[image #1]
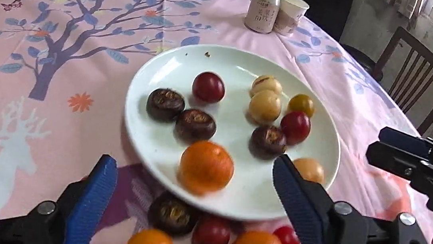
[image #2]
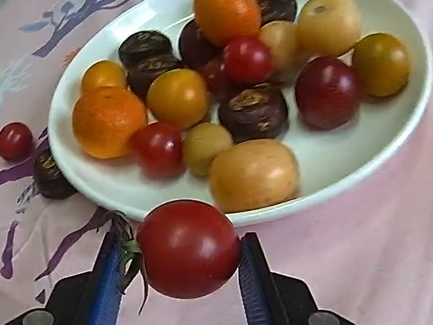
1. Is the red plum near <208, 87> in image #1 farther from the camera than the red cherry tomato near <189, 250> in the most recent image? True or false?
True
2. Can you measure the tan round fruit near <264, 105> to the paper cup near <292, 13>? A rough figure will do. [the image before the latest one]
Around 32 cm
